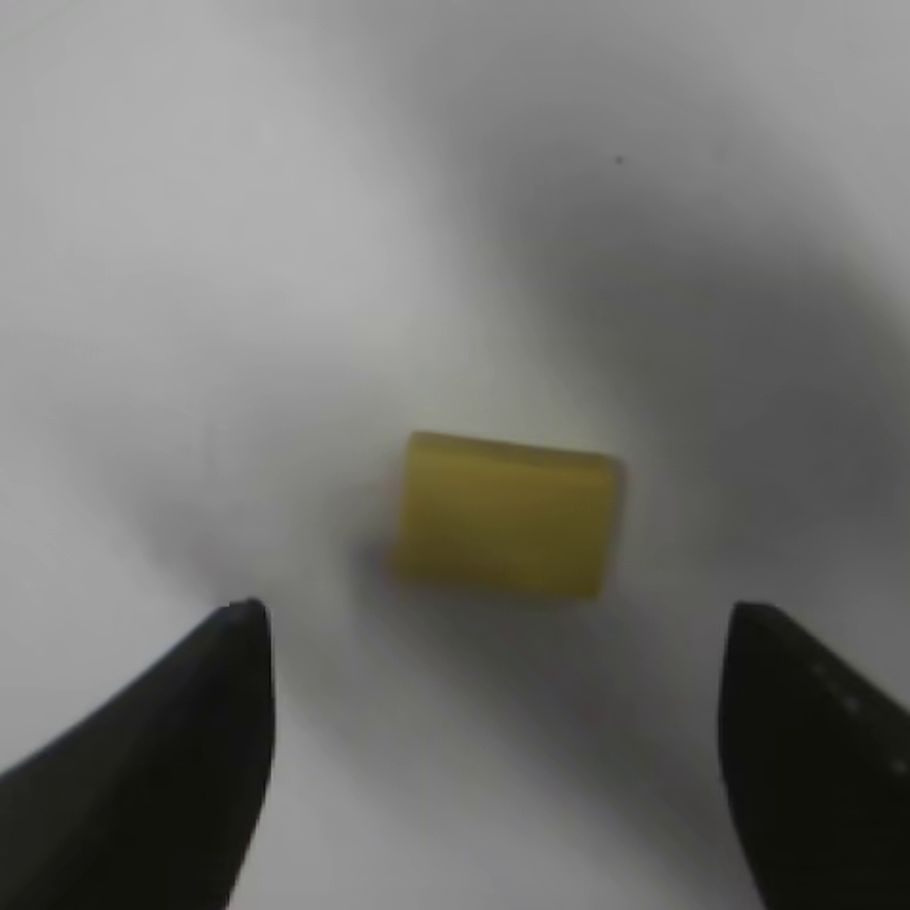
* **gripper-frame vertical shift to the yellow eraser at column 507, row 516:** 0.015 m up
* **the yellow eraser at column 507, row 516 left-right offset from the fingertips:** 0.002 m to the right
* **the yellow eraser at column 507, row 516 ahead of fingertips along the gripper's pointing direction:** 0.022 m
